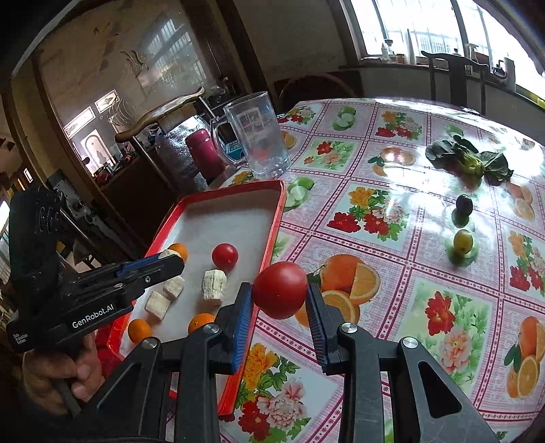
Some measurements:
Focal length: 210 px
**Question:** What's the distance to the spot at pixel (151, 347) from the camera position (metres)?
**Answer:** 0.058m.

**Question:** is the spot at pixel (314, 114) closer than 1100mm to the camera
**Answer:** Yes

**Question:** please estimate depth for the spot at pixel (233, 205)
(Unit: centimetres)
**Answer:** Depth: 34.1cm.

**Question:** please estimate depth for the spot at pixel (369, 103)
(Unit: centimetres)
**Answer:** Estimated at 38.7cm.

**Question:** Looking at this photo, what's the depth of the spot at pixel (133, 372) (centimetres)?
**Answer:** The camera is 4.6cm from the spot at pixel (133, 372).

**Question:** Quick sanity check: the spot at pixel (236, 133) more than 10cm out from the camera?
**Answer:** Yes

